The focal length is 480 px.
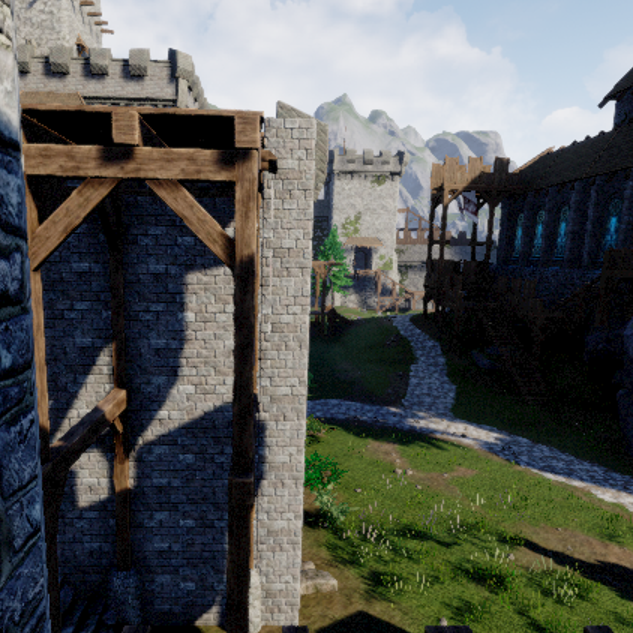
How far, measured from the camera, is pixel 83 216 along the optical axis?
18.0 feet

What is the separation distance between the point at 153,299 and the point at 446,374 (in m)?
26.2

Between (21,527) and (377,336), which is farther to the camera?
(377,336)

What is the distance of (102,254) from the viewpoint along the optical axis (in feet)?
30.0

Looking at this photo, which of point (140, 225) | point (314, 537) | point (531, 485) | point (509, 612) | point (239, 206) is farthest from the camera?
point (531, 485)

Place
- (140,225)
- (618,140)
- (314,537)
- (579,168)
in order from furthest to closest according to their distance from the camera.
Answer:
(579,168) → (618,140) → (314,537) → (140,225)

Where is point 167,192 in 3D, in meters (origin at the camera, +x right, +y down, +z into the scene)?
(-1.77, -1.45, 5.55)

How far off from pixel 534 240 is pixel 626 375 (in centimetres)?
1855

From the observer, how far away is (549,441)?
23655 millimetres

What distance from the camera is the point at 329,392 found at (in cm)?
3016

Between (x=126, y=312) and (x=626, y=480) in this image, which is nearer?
(x=126, y=312)

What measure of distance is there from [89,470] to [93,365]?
2.28 meters

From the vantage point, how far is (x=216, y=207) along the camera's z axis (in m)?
9.28

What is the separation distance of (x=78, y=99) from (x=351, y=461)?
3454 centimetres

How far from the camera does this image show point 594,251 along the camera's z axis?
108 ft

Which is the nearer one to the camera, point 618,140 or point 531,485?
point 531,485

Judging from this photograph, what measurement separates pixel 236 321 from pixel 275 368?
13.8 feet

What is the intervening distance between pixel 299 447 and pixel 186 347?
317 cm

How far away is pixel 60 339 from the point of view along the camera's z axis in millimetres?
9251

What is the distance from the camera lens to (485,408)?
2769 cm

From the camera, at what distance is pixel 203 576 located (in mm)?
10217

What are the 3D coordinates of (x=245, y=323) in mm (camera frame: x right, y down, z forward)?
(-886, 88, 5750)

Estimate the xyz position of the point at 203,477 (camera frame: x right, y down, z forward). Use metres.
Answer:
(-2.45, 3.44, 9.94)
